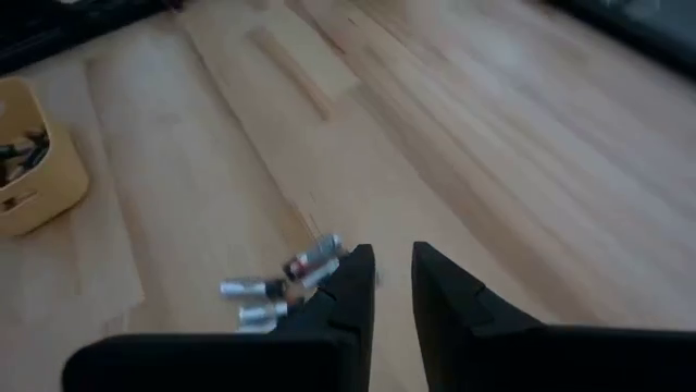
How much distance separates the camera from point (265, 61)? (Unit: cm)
42.3
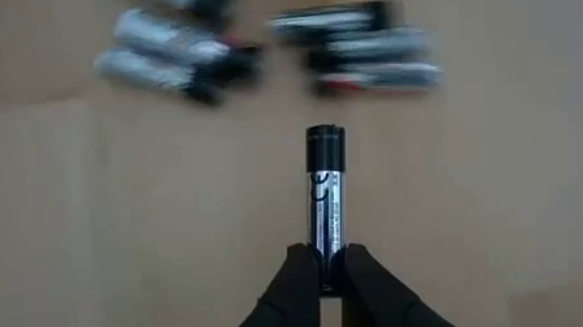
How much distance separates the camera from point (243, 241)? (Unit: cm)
14.3
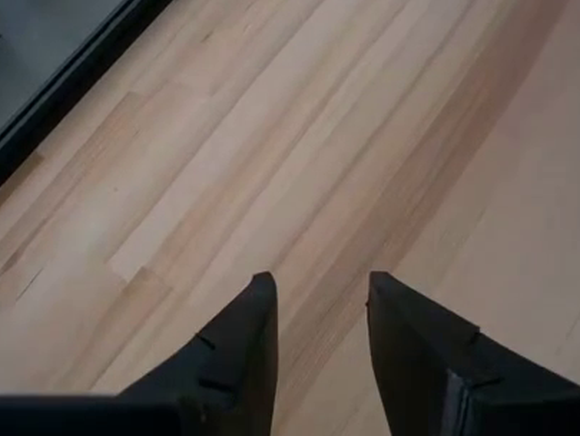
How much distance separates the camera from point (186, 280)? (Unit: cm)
24.5
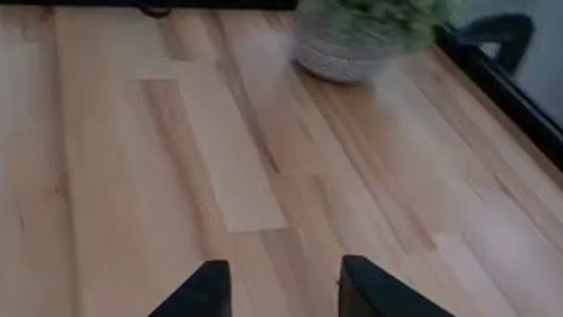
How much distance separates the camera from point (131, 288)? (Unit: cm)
31.8
